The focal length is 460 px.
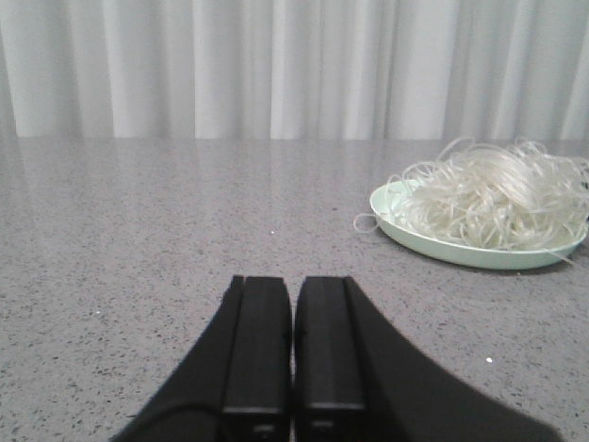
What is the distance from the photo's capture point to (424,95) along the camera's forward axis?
78.7 centimetres

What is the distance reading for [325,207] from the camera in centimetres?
48.2

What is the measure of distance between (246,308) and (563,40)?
2.924 feet

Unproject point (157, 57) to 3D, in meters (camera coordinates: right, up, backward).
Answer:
(-0.222, 0.265, -0.746)

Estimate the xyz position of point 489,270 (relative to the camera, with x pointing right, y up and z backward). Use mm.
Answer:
(150, -38, -359)

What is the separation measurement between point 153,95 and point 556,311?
2.190 ft

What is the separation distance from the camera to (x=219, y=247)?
1.273 feet

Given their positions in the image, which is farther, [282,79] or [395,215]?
[282,79]

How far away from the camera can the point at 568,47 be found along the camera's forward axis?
2.586ft

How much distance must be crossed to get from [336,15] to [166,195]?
1.418ft

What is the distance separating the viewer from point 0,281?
0.330 meters

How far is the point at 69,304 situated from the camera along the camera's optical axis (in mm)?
304

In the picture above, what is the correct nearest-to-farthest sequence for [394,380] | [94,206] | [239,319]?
[394,380]
[239,319]
[94,206]

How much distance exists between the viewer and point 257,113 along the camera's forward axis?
0.787m

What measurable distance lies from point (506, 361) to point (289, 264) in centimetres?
16.4

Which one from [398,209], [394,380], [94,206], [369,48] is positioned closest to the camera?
[394,380]

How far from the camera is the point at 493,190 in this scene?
362 mm

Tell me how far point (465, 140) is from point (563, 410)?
65.1cm

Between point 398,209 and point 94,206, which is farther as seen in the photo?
point 94,206

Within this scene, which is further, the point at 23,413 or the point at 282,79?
the point at 282,79

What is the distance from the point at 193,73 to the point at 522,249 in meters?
0.584

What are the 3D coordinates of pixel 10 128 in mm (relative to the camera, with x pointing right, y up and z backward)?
(-472, 154, -771)

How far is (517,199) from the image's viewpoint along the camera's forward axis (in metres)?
0.351
